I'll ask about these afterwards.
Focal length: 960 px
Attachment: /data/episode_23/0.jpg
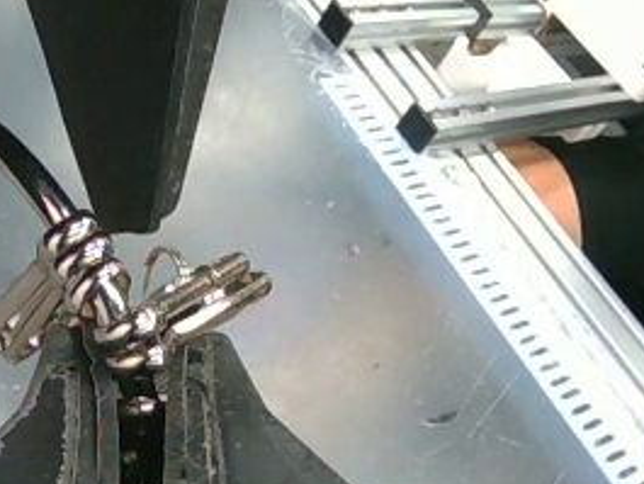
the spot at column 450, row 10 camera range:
82.6 centimetres.
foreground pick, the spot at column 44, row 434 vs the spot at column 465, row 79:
The spot at column 44, row 434.
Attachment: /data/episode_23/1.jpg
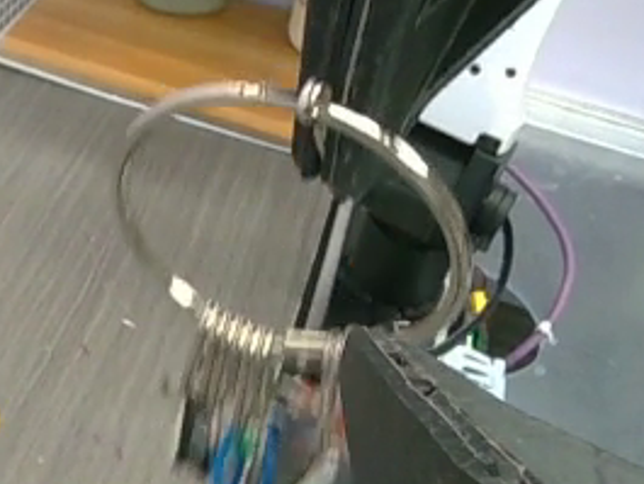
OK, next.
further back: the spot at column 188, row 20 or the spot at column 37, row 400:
The spot at column 188, row 20.
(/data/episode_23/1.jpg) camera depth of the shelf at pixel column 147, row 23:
79.6 centimetres.
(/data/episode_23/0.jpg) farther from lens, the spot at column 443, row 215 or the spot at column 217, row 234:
The spot at column 443, row 215.
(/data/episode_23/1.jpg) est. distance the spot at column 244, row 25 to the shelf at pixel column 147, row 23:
8.8 centimetres.
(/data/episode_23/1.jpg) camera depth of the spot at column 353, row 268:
62.1 centimetres.
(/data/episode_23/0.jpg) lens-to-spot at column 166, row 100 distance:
11.8 centimetres.
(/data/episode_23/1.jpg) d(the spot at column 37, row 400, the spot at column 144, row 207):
17.8 centimetres.
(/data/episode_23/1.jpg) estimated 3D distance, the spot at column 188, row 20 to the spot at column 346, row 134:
65.8 centimetres.
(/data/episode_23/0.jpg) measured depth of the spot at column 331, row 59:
74.5 centimetres.
